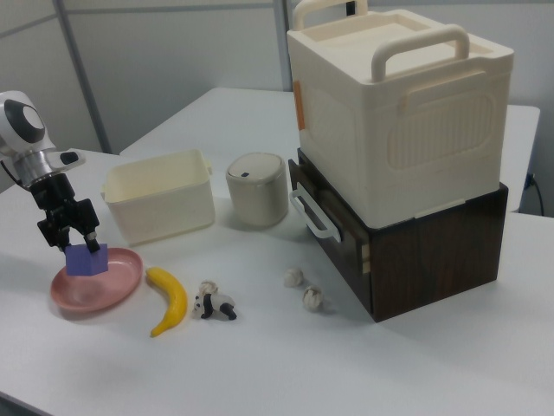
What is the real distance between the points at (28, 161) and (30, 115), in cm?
9.7
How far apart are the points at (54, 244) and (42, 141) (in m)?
0.22
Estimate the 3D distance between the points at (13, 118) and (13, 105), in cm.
3.0
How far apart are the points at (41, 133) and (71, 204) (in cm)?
14.7
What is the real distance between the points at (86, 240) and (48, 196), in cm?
11.4
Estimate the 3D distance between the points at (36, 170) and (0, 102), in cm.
14.4
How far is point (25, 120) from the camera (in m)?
0.95
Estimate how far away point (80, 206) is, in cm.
103.8
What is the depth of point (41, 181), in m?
1.04
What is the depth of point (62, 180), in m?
1.06
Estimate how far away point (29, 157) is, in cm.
102.4
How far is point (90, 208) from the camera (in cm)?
105.5
